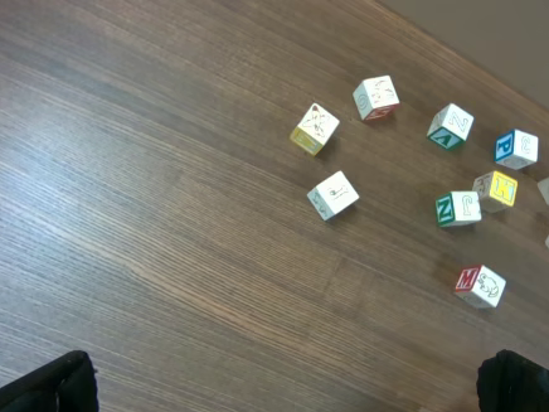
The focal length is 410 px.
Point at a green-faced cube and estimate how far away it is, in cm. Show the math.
Position in the image: (452, 121)
Endpoints: (434, 117), (466, 136)
Size in the image = √((466 - 434)² + (136 - 117)²) = 37 px
Physical size ≈ 3.8 cm
Distance = focal length · physical size / size in the image = 410 · 3.8 / 37 = 42.1 cm
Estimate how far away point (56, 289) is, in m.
0.31
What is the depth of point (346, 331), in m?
0.37
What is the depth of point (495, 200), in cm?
40.8
